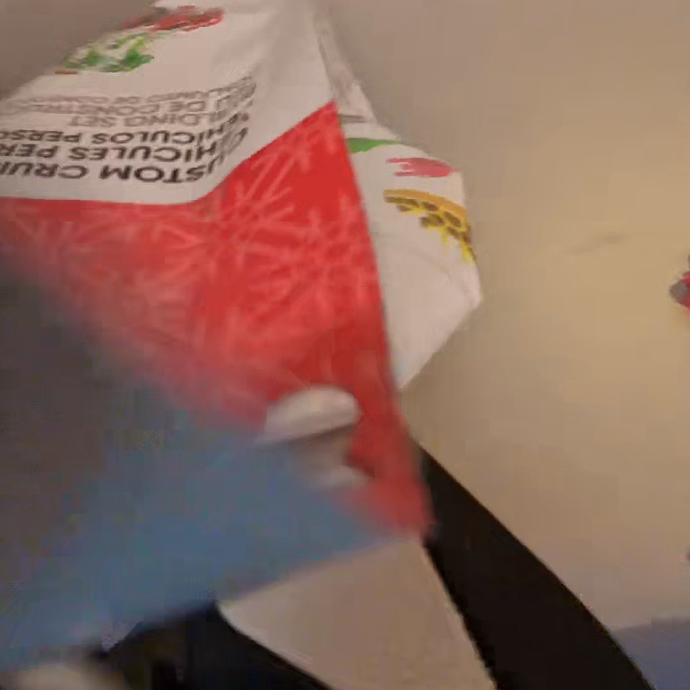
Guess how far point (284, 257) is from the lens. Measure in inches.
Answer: Roughly 3.3 in.
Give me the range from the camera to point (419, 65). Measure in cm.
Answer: Roughly 25.9 cm.
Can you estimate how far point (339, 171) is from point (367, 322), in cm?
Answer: Roughly 2.4 cm.
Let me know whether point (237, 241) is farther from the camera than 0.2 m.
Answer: No.
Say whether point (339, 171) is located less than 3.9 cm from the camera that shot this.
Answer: No.
